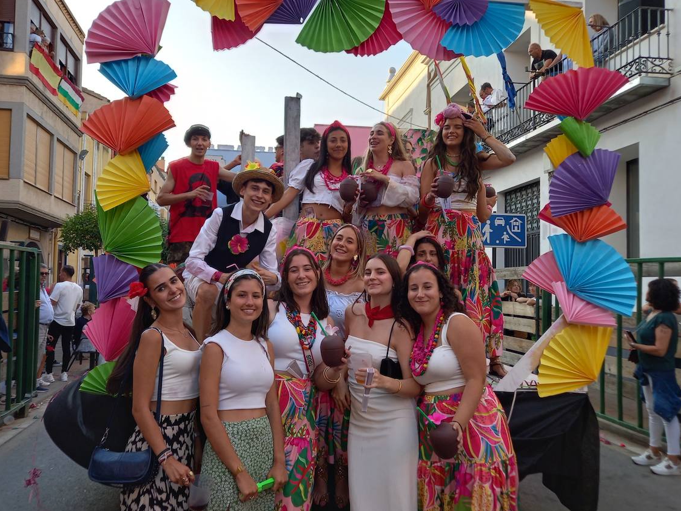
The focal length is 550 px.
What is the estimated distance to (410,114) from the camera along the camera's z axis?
32.7 feet

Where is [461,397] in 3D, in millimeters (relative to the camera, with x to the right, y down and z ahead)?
(632, 748, 2926)

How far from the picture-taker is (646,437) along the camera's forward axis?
20.1 feet

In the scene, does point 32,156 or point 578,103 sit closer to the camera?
point 578,103

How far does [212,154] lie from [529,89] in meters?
26.1

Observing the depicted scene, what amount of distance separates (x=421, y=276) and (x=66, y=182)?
23461mm

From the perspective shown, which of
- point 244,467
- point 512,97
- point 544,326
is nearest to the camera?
point 244,467

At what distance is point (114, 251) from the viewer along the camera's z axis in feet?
11.0

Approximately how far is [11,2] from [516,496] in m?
21.2

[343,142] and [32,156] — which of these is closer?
[343,142]

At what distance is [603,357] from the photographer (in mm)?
3305

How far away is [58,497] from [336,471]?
2.77 metres

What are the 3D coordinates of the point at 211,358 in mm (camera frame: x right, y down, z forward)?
(-651, 522, 2791)

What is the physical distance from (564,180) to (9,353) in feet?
20.0

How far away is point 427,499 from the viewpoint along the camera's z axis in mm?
2942

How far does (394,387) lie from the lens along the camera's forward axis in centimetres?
294

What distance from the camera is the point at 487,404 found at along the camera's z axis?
3.05 m

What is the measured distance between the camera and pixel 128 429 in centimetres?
309

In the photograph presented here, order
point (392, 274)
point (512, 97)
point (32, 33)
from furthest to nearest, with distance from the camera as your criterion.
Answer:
point (32, 33)
point (512, 97)
point (392, 274)

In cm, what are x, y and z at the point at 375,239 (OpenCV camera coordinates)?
(28, -13, 446)

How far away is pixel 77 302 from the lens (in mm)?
10255

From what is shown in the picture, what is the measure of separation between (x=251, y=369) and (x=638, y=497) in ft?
12.6

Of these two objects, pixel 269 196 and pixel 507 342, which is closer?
pixel 269 196
